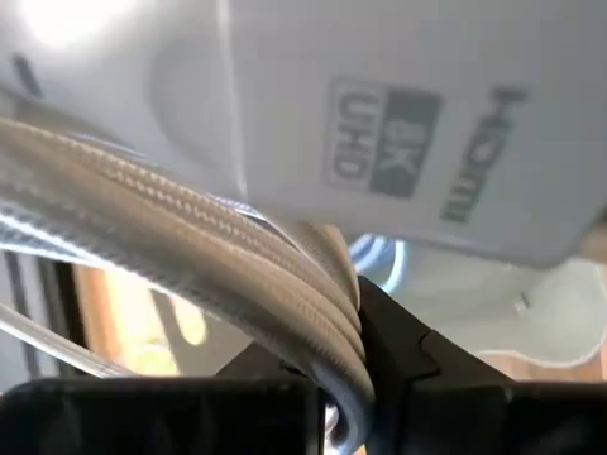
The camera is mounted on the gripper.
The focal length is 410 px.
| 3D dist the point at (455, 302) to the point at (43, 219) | 0.220 m. |
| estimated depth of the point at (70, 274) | 0.334 m. |
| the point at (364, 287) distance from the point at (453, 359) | 0.033 m. |
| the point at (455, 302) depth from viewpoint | 0.232 m. |
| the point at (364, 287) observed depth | 0.094 m. |
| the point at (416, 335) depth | 0.071 m. |
